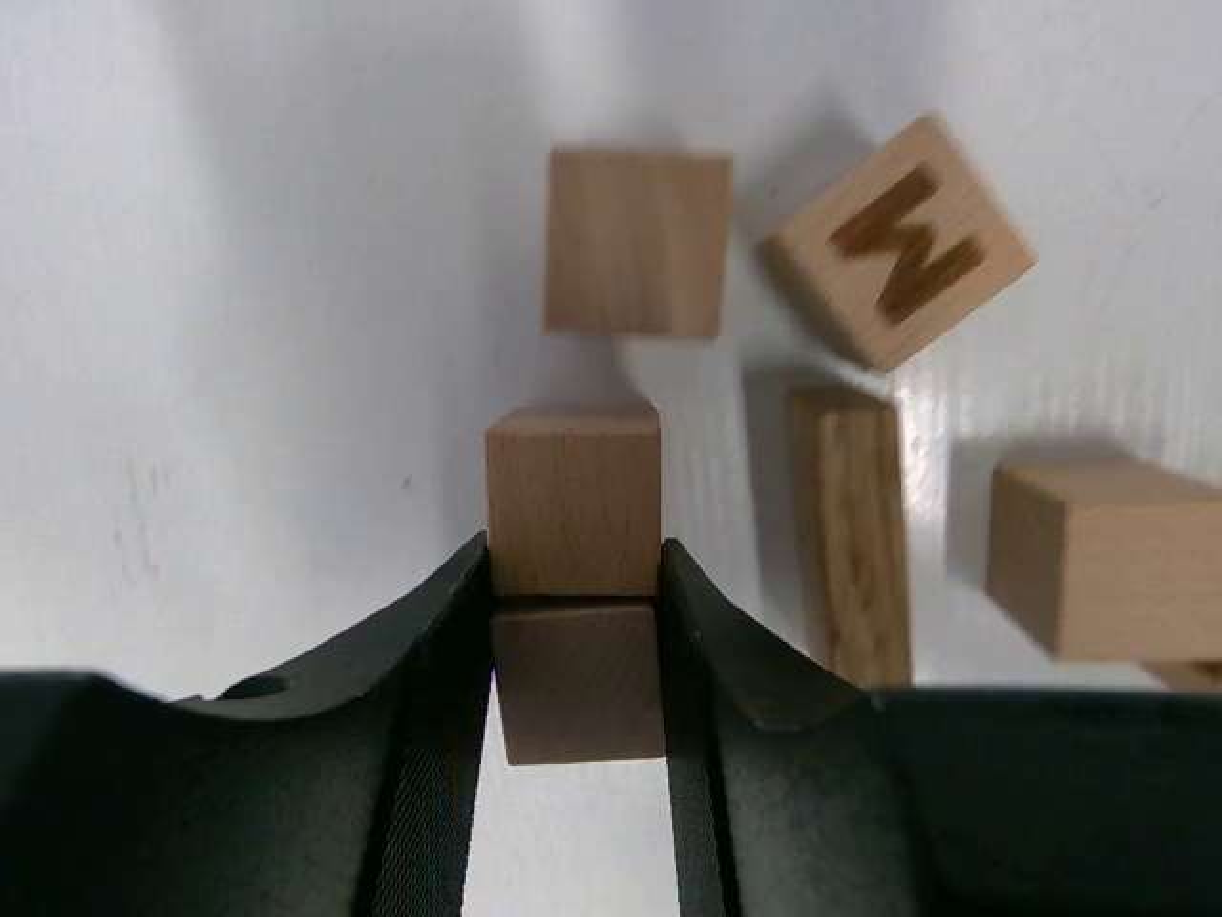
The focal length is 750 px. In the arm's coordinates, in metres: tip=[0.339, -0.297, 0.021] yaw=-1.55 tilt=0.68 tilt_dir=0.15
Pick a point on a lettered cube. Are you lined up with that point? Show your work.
Lettered cube: pixel (898, 237)
Where the gripper would land, going straight down: (578, 552)
Gap right in the image: about 0.053 m
Gap up in the image: about 0.059 m
Image right, in the arm's axes = (cos(yaw), sin(yaw)) = (cos(-1.55), sin(-1.55)) = (0.021, -1.000)
Image up, in the arm's axes = (-sin(yaw), cos(yaw)) = (1.000, 0.021)
Move = gap right * image right + gap up * image up = 0.053 * (0.021, -1.000) + 0.059 * (1.000, 0.021) = (0.060, -0.052) m
New position = tip + move = (0.339, -0.297) + (0.060, -0.052) = (0.399, -0.349) m
Distance to move = sqrt(0.060^2 + (-0.052)^2) = 0.079 m
Lined up (within 0.02 m)? 0.079 >= 0.02, so no
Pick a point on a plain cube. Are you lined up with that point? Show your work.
Plain cube: pixel (640, 241)
Where the gripper would land, going straight down: (578, 552)
Gap right in the image: about 0.012 m
Gap up in the image: about 0.058 m
Image right, in the arm's axes = (cos(yaw), sin(yaw)) = (cos(-1.55), sin(-1.55)) = (0.021, -1.000)
Image up, in the arm's axes = (-sin(yaw), cos(yaw)) = (1.000, 0.021)
Move = gap right * image right + gap up * image up = 0.012 * (0.021, -1.000) + 0.058 * (1.000, 0.021) = (0.058, -0.011) m
New position = tip + move = (0.339, -0.297) + (0.058, -0.011) = (0.397, -0.308) m
Distance to move = sqrt(0.058^2 + (-0.011)^2) = 0.059 m
Lined up (within 0.02 m)? 0.059 >= 0.02, so no
